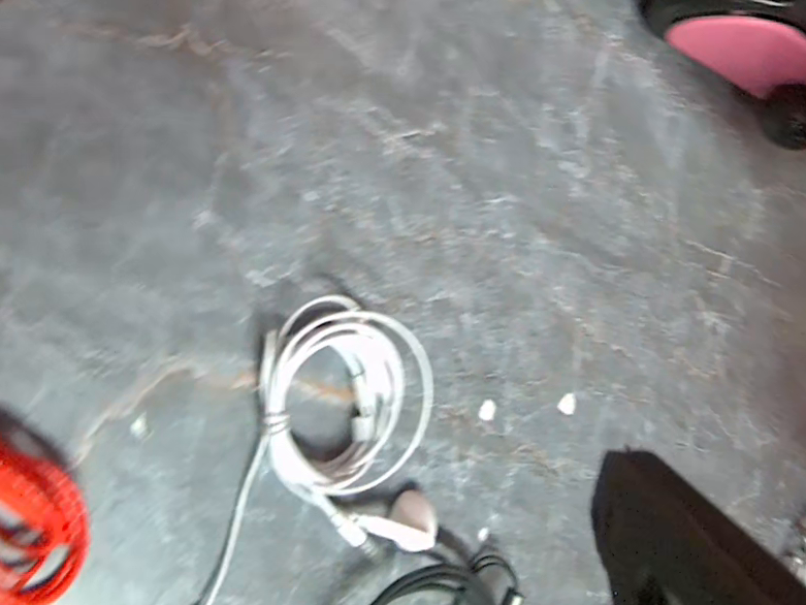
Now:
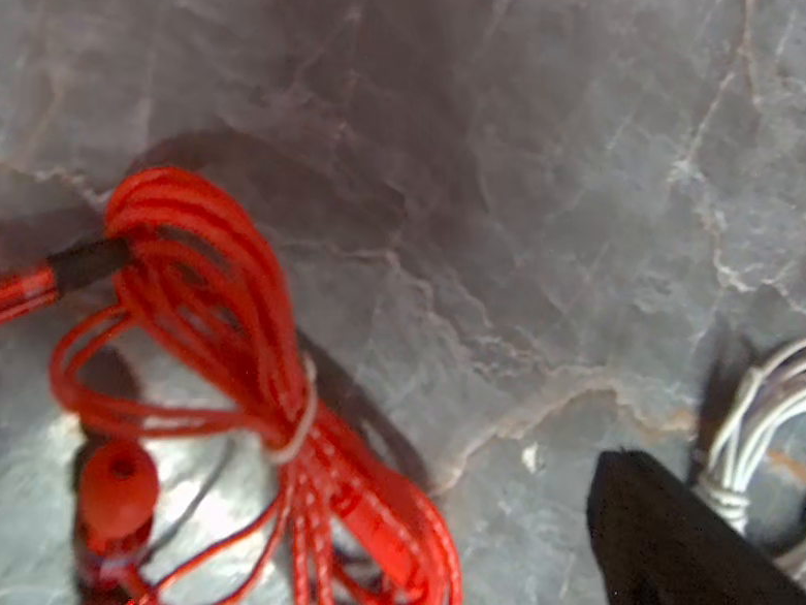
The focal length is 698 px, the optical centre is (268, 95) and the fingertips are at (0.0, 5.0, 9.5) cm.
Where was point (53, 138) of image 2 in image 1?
out of view
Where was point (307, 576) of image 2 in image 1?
out of view
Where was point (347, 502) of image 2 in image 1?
out of view
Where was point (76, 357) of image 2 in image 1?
out of view
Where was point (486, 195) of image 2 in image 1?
[67, 262]
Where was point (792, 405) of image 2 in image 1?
[300, 351]
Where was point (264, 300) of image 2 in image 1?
out of view
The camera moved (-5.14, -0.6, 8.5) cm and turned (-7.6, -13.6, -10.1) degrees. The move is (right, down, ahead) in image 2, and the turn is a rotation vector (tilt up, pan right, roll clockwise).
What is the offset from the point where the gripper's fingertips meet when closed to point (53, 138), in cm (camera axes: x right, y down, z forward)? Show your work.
Match in image 1: out of view, so can't triangulate
Estimated depth: about 10.1 cm
Right of the camera = (x - centre x) * depth / focal length = (53 - 268) * 10.1 / 698 = -3.1 cm
Down from the camera = (y - centre y) * depth / focal length = (138 - 95) * 10.1 / 698 = 0.6 cm
Offset = (right, down, depth) - fingertips = (-3.1, 0.6, 10.1) - (0.0, 5.0, 9.5) = (-3.1, -4.4, 0.6) cm
Between the fingers? no
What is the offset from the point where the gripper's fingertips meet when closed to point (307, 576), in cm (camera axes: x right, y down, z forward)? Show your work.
Match in image 1: out of view, so can't triangulate
Estimated depth: about 11.0 cm
Right of the camera: about 0.6 cm
Down from the camera: about 7.1 cm
Offset = (right, down, depth) - fingertips = (0.6, 7.1, 11.0) - (0.0, 5.0, 9.5) = (0.6, 2.1, 1.5) cm
Between the fingers? no
